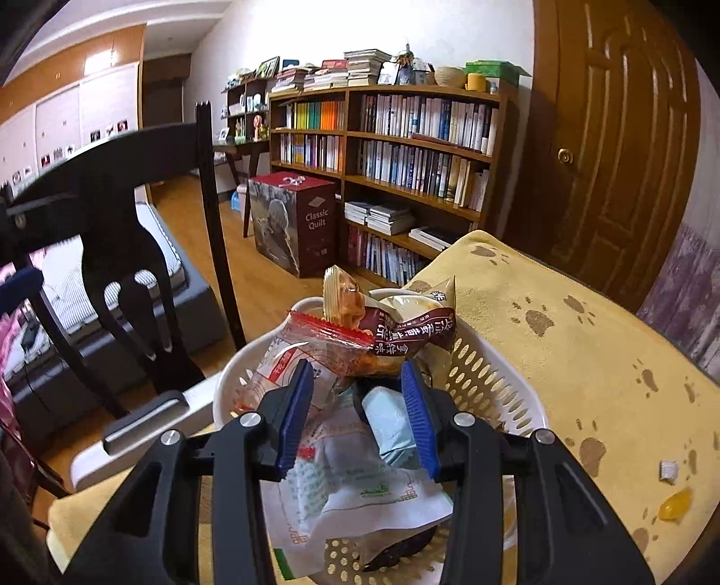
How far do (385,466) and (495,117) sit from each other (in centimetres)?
118.2

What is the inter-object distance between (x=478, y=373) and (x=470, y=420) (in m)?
0.116

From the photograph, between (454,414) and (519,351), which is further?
(519,351)

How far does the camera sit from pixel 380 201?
1.529 metres

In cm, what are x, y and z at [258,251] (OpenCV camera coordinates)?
(-70.4, -31.9, 186.5)

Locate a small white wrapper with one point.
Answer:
(669, 470)

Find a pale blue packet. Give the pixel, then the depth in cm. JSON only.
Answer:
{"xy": [389, 423], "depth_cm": 10.1}

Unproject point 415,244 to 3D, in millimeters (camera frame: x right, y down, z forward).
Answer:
(289, -260, 1359)

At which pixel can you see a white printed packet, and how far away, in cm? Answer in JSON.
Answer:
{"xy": [360, 486], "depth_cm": 10.0}

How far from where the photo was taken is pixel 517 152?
38.10 inches

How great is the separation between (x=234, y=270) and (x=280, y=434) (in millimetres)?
1819

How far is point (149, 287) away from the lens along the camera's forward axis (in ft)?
1.255

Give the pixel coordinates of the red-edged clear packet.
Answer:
[315, 347]

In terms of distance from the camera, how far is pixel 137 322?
36.7cm

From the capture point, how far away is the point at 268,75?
1758 millimetres

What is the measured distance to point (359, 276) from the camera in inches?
66.58

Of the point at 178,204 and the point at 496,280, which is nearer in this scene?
the point at 496,280

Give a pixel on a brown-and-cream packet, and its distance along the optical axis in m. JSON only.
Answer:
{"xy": [414, 329], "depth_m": 0.150}

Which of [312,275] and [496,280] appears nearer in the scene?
[496,280]

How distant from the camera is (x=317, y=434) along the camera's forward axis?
11.6 centimetres

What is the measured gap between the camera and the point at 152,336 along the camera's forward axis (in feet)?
1.309

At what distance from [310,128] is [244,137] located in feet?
3.240

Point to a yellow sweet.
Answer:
(674,503)
